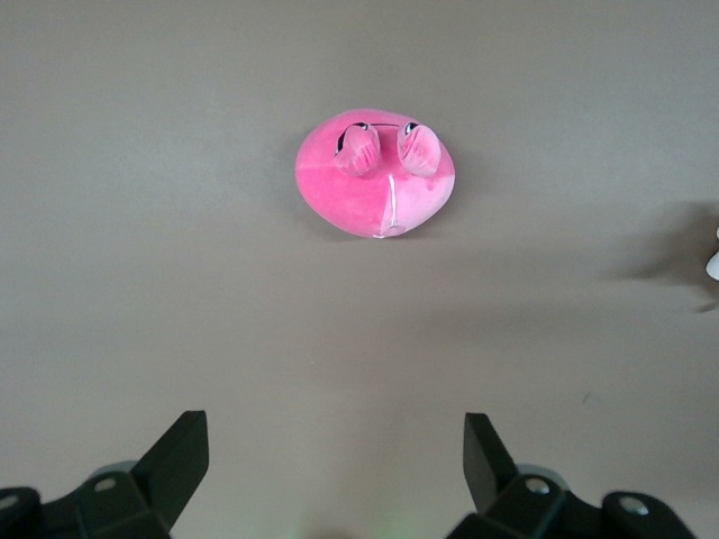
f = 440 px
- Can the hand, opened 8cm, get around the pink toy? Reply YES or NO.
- NO
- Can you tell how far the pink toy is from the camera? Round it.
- It's about 45cm away.
